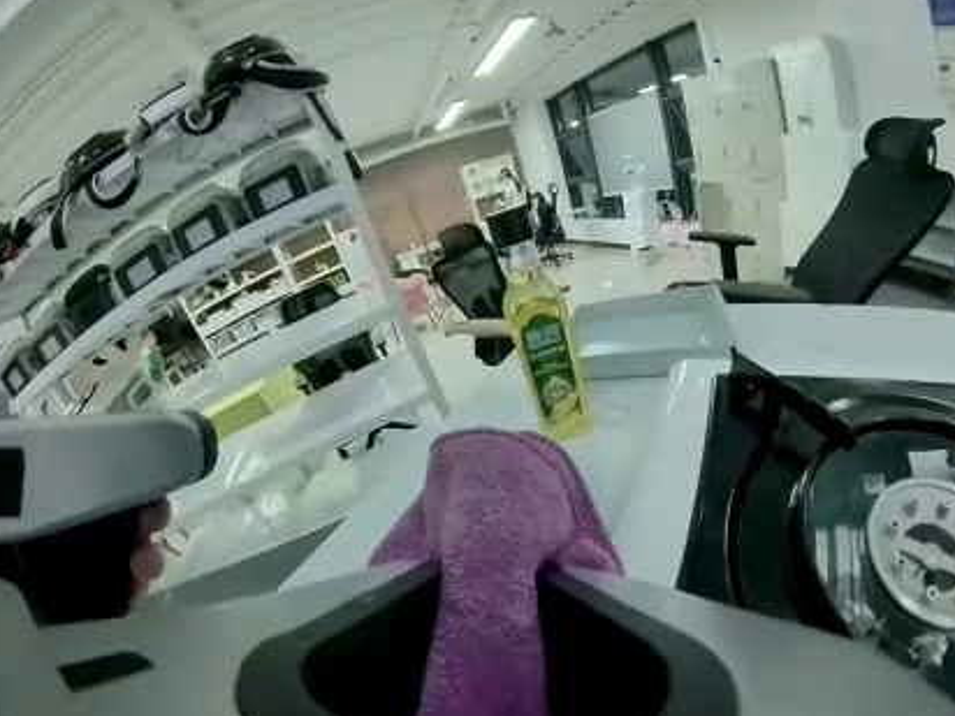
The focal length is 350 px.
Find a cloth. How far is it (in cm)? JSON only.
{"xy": [483, 615], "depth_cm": 7.9}
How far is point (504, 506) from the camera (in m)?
0.099
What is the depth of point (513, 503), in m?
0.099
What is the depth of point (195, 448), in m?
0.093
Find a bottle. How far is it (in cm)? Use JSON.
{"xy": [552, 360], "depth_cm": 28.4}
